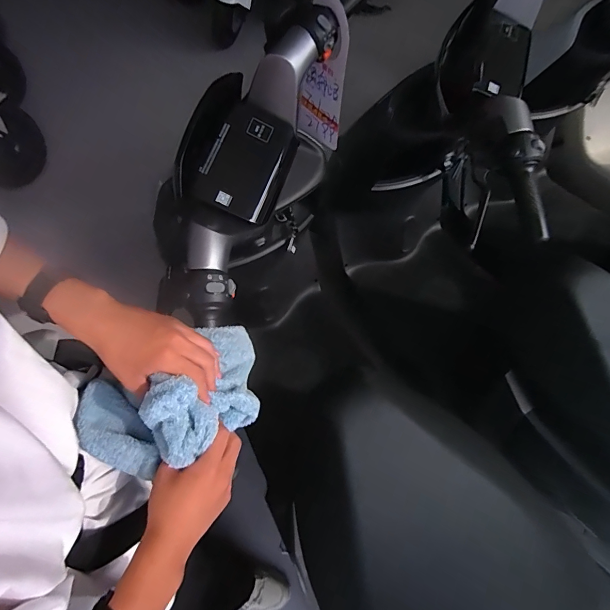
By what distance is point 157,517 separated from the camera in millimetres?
368

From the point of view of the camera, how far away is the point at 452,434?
0.669 m

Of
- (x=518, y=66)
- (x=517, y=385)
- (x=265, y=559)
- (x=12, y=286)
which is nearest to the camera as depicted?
(x=12, y=286)

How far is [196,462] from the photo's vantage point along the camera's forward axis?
391 millimetres

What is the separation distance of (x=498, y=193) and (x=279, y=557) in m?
1.311

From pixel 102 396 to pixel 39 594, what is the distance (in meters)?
0.212

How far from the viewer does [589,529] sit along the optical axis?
2.672 feet

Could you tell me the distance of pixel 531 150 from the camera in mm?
558

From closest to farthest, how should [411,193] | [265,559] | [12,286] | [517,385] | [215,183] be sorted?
[12,286]
[215,183]
[517,385]
[411,193]
[265,559]

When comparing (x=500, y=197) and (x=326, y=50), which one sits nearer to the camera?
(x=326, y=50)

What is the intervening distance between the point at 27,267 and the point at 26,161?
6.501ft

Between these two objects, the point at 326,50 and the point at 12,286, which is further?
the point at 326,50

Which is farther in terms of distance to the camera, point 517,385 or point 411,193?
point 411,193

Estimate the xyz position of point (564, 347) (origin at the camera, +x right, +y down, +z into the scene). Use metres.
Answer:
(0.641, 0.102, 0.995)

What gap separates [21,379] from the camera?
341 millimetres

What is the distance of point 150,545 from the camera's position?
35.4 centimetres

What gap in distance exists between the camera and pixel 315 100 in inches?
25.73

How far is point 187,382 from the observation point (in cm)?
37.0

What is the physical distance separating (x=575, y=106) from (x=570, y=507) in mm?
996

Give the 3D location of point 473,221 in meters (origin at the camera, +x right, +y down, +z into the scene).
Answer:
(0.561, -0.284, 1.311)

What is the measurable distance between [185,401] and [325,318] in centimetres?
81.9

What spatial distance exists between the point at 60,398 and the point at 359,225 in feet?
3.155

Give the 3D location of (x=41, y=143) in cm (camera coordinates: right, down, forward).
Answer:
(-137.1, -84.0, 187.5)
